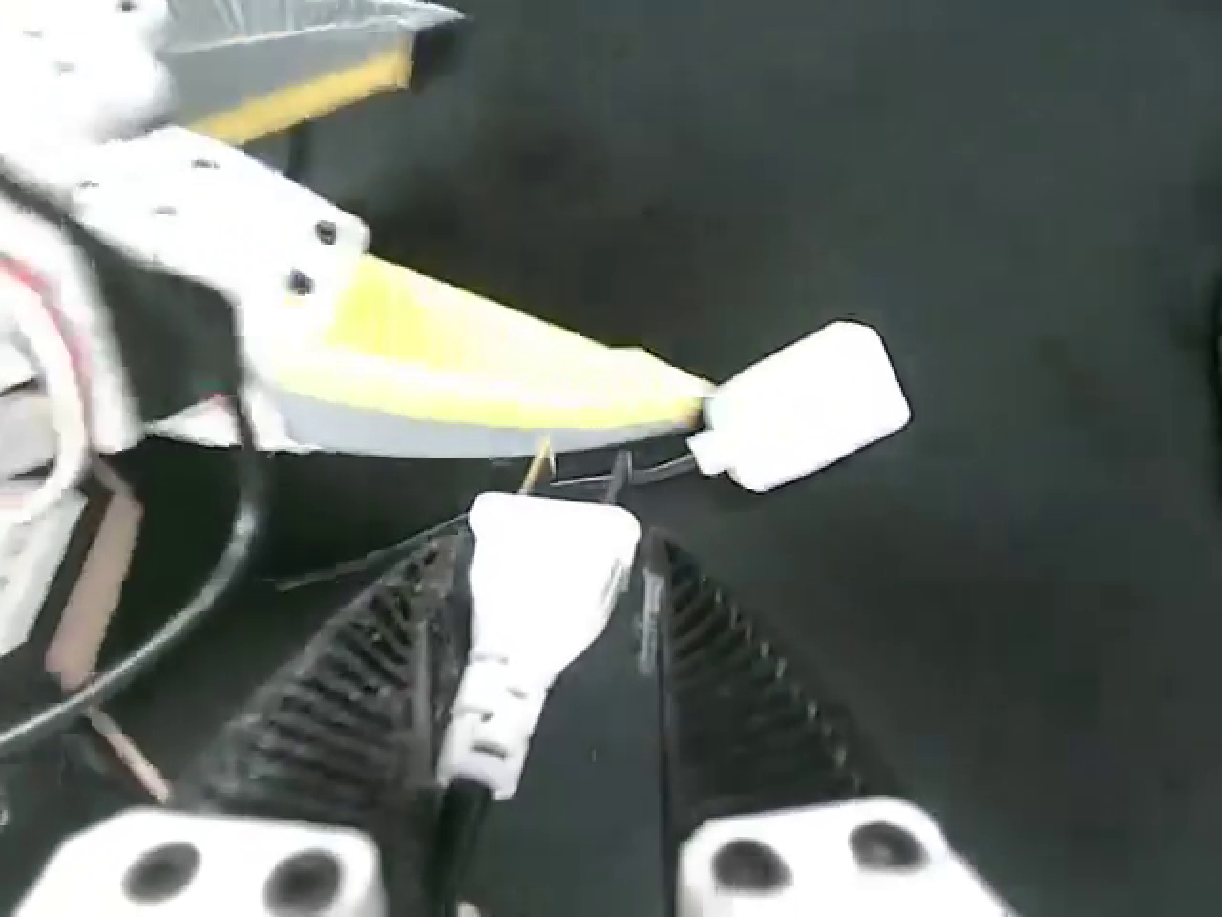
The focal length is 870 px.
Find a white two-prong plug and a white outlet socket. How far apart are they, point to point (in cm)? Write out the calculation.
White two-prong plug: pixel (539, 583), depth ≈ 12.7 cm
White outlet socket: pixel (802, 405), depth ≈ 23.3 cm
Gap across the image ≈ 7.0 cm
Depth gap = 23.3 − 12.7 = 10.6 cm
Distance = √(gap across the image² + depth gap²) = √(7.0² + 10.6²) = 12.7 cm
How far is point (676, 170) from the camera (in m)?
0.239
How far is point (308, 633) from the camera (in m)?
0.261
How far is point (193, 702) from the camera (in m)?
0.263
